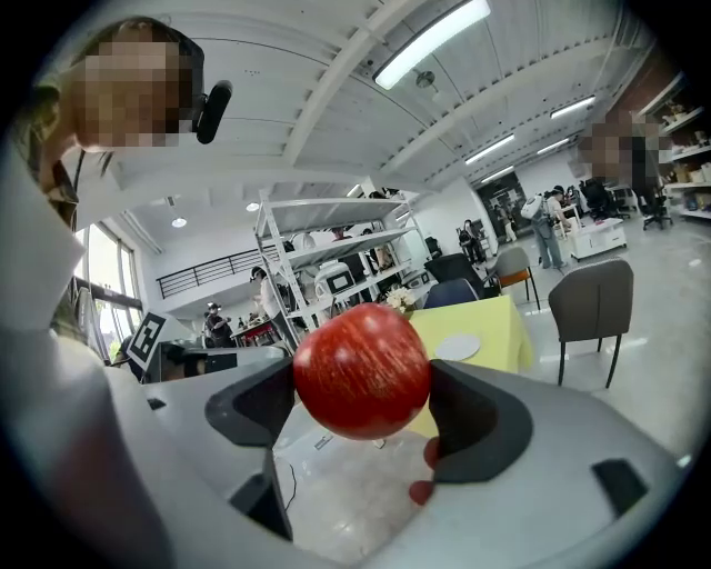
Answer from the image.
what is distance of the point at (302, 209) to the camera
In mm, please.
It's roughly 1390 mm from the lens.
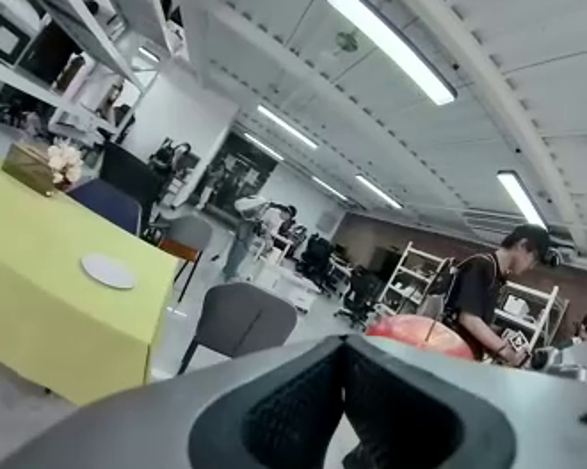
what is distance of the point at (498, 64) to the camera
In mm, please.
It's roughly 1395 mm from the lens.
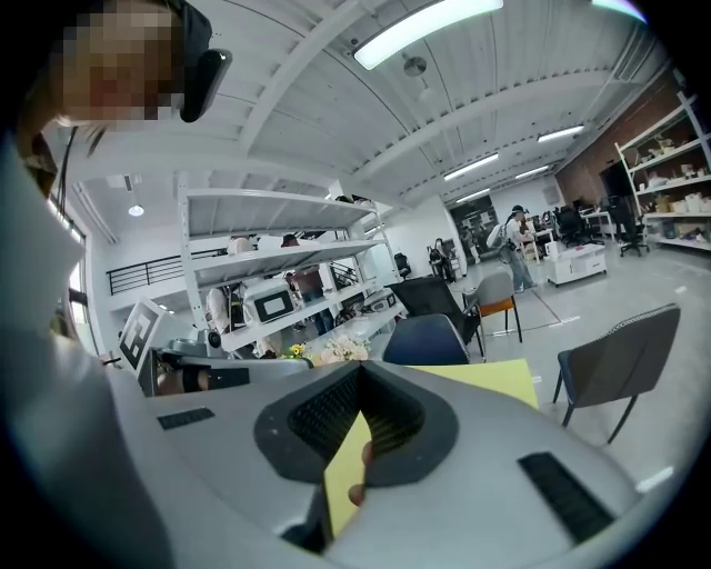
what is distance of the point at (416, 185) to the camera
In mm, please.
It's roughly 3991 mm from the lens.
